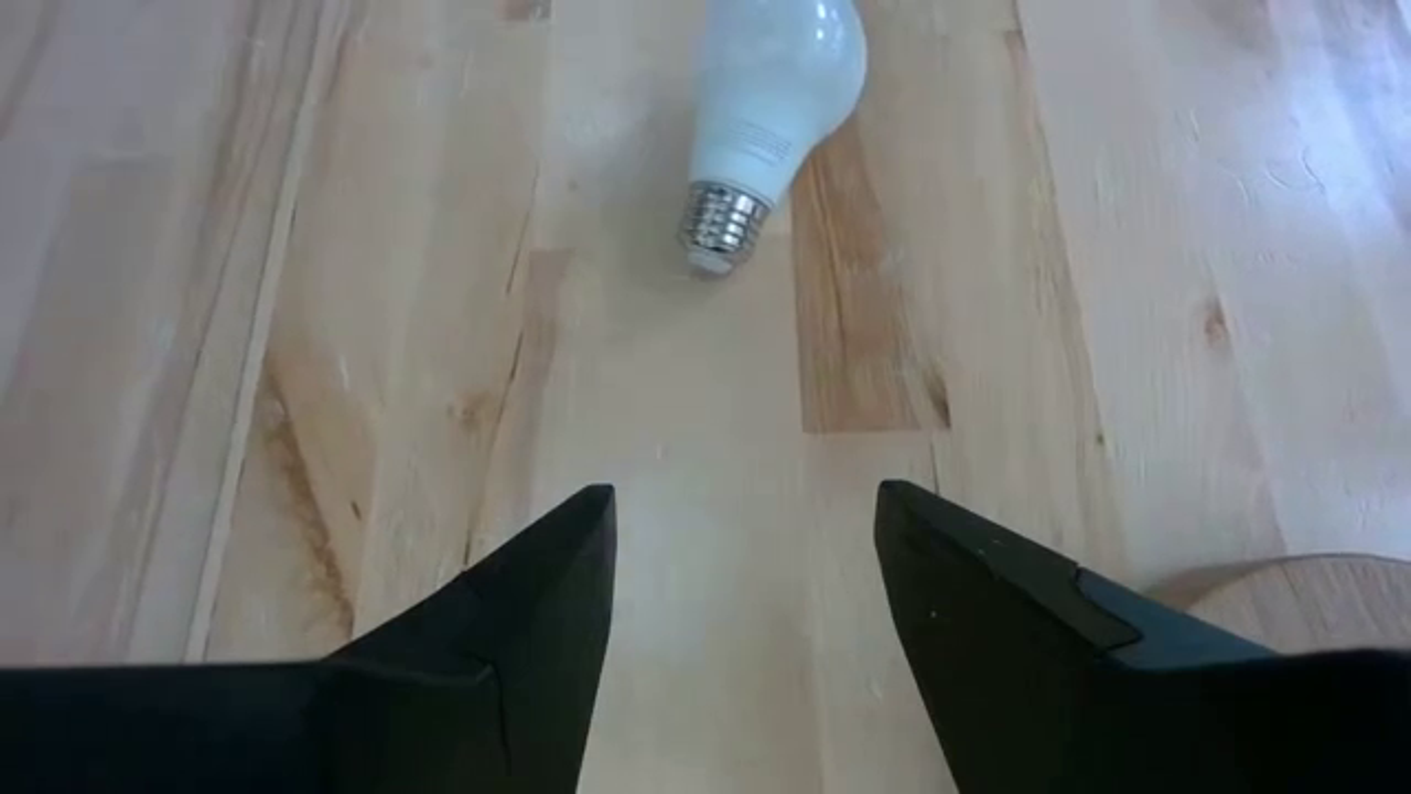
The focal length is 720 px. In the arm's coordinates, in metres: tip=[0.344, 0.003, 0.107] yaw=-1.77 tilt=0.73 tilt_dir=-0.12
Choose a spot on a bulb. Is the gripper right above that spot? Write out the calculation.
Bulb: pixel (768, 100)
Spot straight below the gripper: (761, 588)
Offset right in the image ≈ 0.006 m
Offset up in the image ≈ 0.139 m
Image right, in the arm's axes = (cos(yaw), sin(yaw)) = (cos(-1.77), sin(-1.77)) = (-0.198, -0.980)
Image up, in the arm's axes = (-sin(yaw), cos(yaw)) = (0.980, -0.198)
Move = offset right × image right + offset up × image up = 0.006 × (-0.198, -0.980) + 0.139 × (0.980, -0.198) = (0.135, -0.033) m
Target = tip + move = (0.344, 0.003) + (0.135, -0.033) = (0.479, -0.030) m
Distance to move = √(0.135² + (-0.033)²) = 0.139 m
Lined up (within 0.02 m)? 0.139 ≥ 0.02, so no
